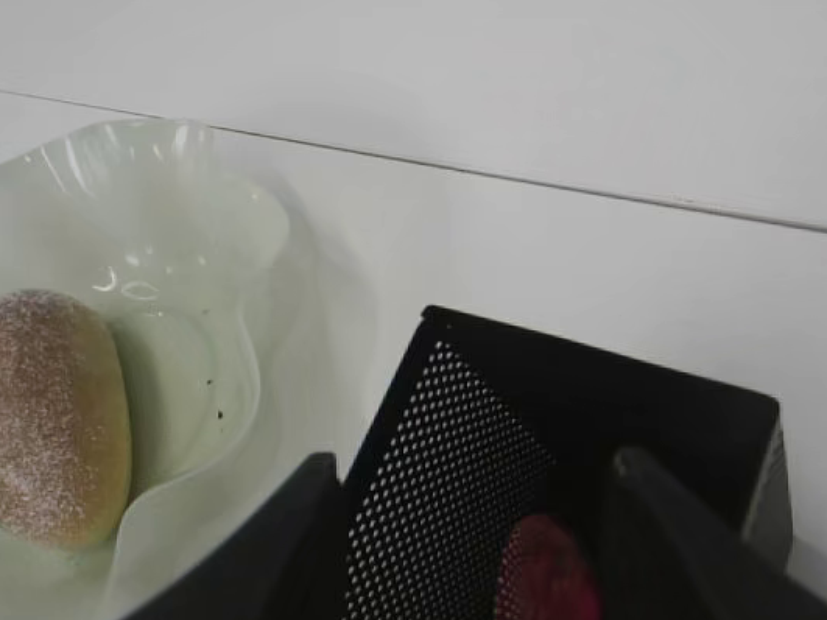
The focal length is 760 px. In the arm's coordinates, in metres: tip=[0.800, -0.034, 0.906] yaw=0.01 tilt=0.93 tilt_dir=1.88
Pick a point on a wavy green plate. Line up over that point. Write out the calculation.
Wavy green plate: pixel (178, 186)
Where the gripper would land: (613, 565)
Gap right in the picture: about -0.169 m
Gap up in the picture: about 0.164 m
Picture right, in the arm's axes = (cos(yaw), sin(yaw)) = (cos(0.01), sin(0.01)) = (1.000, 0.010)
Picture up, in the arm's axes = (-sin(yaw), cos(yaw)) = (-0.010, 1.000)
Move = gap right * picture right + gap up * picture up = -0.169 * (1.000, 0.010) + 0.164 * (-0.010, 1.000) = (-0.171, 0.162) m
New position = tip + move = (0.800, -0.034) + (-0.171, 0.162) = (0.629, 0.128) m
Distance to move = sqrt((-0.171)^2 + 0.162^2) = 0.236 m
Already lined up (within 0.02 m)? 0.236 >= 0.02, so no
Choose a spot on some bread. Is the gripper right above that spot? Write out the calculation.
Bread: pixel (44, 412)
Where the gripper would land: (613, 565)
Gap right in the picture: about -0.184 m
Gap up in the picture: about 0.056 m
Picture right, in the arm's axes = (cos(yaw), sin(yaw)) = (cos(0.01), sin(0.01)) = (1.000, 0.010)
Picture up, in the arm's axes = (-sin(yaw), cos(yaw)) = (-0.010, 1.000)
Move = gap right * picture right + gap up * picture up = -0.184 * (1.000, 0.010) + 0.056 * (-0.010, 1.000) = (-0.185, 0.054) m
New position = tip + move = (0.800, -0.034) + (-0.185, 0.054) = (0.615, 0.020) m
Distance to move = sqrt((-0.185)^2 + 0.054^2) = 0.193 m
Lined up (within 0.02 m)? 0.193 >= 0.02, so no
